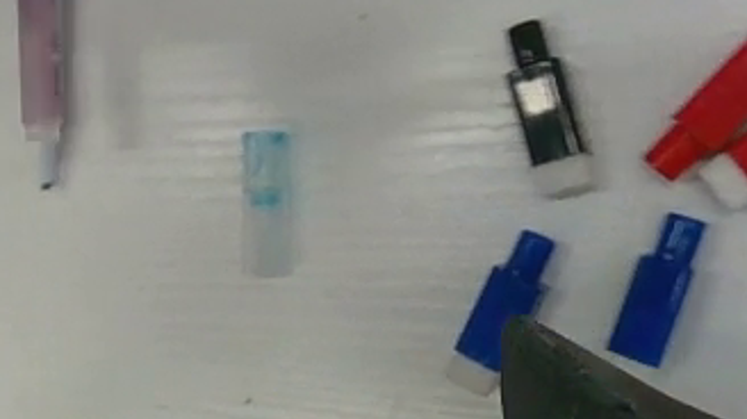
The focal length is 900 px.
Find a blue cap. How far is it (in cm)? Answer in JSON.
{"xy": [666, 269], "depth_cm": 19.3}
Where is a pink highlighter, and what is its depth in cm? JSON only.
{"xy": [39, 17], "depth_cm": 26.7}
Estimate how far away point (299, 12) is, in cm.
24.5
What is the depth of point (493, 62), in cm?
22.0
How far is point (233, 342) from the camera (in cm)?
25.8
